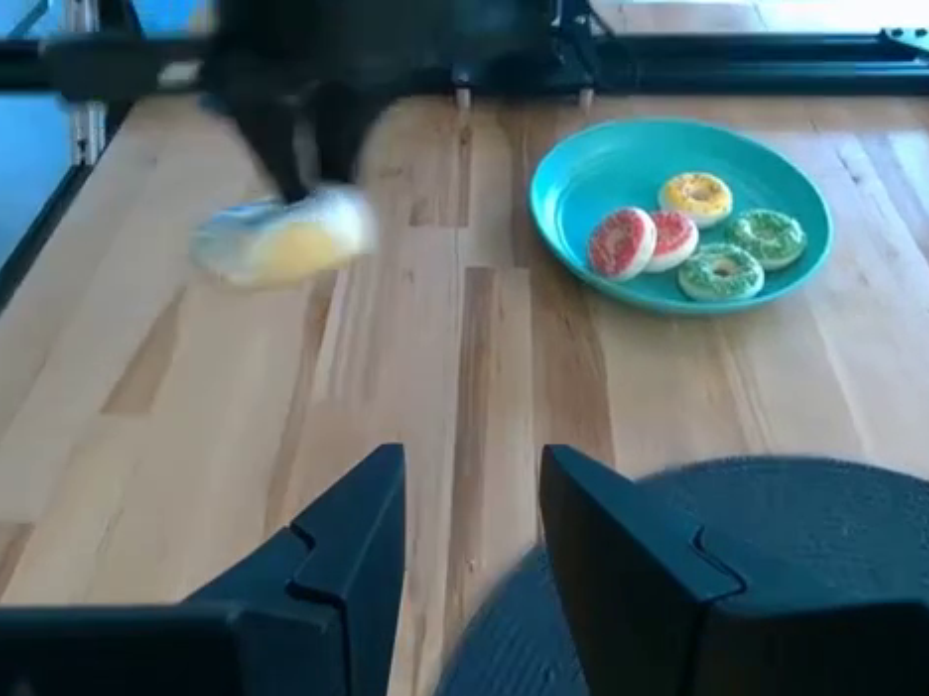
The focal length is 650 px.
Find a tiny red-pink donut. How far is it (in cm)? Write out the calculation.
Position in the image: (624, 236)
Endpoints: (588, 243), (656, 243)
Size in the image = 656 - 588 = 68 px
Actual size: about 4.2 cm
Distance = focal length * actual size / size in the image = 650 * 4.2 / 68 = 40.1 cm
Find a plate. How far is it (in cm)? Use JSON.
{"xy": [602, 171], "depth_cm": 49.3}
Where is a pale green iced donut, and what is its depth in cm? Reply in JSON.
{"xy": [721, 274], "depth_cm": 41.1}
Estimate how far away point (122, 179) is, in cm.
53.2
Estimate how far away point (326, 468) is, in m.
0.360
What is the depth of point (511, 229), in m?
0.475
